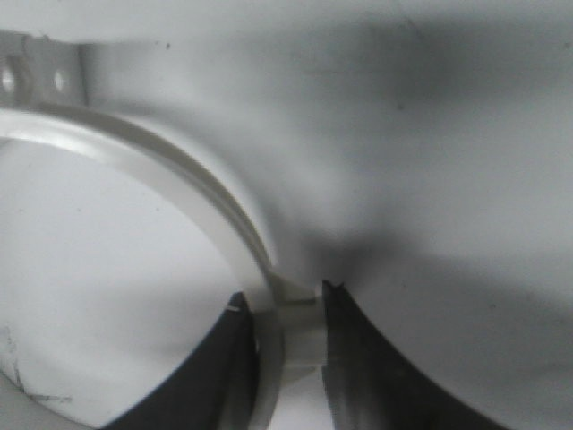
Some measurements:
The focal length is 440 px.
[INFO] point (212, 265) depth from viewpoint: 139 mm
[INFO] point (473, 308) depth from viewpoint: 130 mm
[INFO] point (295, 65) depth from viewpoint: 122 mm
